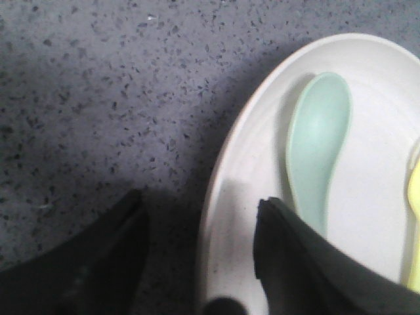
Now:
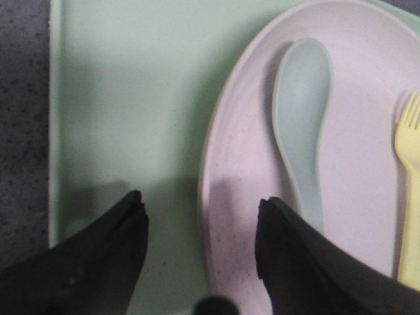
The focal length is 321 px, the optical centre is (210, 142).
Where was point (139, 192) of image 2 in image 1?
on the gripper
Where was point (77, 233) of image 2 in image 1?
on the gripper
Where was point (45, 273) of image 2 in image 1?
on the gripper
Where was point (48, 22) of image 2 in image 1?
out of view
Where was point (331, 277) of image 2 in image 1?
on the gripper
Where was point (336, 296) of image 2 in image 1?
on the gripper
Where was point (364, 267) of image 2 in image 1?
on the gripper
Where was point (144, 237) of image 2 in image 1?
on the gripper
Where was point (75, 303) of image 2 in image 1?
on the gripper
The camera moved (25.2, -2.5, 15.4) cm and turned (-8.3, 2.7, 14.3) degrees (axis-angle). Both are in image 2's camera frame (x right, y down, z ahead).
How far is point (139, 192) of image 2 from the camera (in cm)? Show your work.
Same point in image 1: it moves with the camera, so can't triangulate
Depth by eye ≈ 11.5 cm
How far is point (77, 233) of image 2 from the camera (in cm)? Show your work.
Same point in image 1: it moves with the camera, so can't triangulate
Depth by eye ≈ 8.4 cm
